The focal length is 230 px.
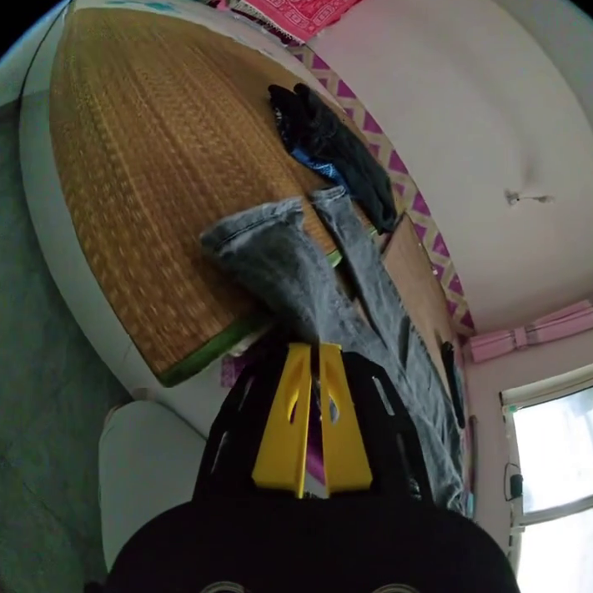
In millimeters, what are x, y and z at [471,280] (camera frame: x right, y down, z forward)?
(1700, -226, 1924)

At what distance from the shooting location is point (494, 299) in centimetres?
185.8

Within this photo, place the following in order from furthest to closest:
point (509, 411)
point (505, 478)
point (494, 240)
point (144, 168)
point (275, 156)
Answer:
point (494, 240), point (509, 411), point (505, 478), point (275, 156), point (144, 168)

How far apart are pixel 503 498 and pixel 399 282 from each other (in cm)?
163.3

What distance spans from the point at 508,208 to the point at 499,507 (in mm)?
2356

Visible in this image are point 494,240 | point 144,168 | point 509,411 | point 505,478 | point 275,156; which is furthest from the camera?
point 494,240

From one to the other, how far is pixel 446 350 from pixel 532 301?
1.767m

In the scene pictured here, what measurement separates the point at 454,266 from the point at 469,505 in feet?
6.575

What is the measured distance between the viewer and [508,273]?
5.544ft

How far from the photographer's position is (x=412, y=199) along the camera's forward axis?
6.275ft

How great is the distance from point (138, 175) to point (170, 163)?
44 mm

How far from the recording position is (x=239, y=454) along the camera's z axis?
6.1 cm

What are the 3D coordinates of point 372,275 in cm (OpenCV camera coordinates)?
(17.3, -5.2, 52.9)

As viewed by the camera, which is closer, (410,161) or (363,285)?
(363,285)

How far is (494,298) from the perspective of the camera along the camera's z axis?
72.83 inches

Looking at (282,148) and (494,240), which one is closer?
(282,148)

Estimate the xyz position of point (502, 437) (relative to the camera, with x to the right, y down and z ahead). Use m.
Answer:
(1.538, 0.987, 1.096)

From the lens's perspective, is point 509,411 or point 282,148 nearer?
point 282,148

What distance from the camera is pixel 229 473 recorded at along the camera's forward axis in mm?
56

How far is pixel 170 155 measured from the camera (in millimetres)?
217

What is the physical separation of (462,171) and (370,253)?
6.191ft

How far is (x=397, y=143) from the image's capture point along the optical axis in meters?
1.755

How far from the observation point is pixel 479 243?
175.9 centimetres
